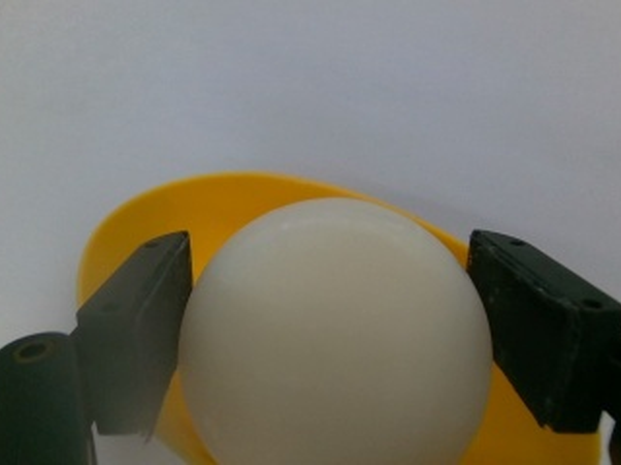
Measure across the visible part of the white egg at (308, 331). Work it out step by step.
Real size ≈ 5.8 cm
Opposite edges: (183, 331), (488, 331)
Size in pixels = 488 − 183 = 305 px
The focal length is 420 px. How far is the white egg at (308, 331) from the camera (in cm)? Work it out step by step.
Depth = focal length × real size ÷ size in pixels = 420 × 5.8 ÷ 305 = 8.0 cm
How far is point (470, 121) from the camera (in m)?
0.188
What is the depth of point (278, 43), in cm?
21.5
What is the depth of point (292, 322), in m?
0.074
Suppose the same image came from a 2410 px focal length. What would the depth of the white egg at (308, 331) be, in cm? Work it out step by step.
Depth = focal length × real size ÷ size in pixels = 2410 × 5.8 ÷ 305 = 45.8 cm
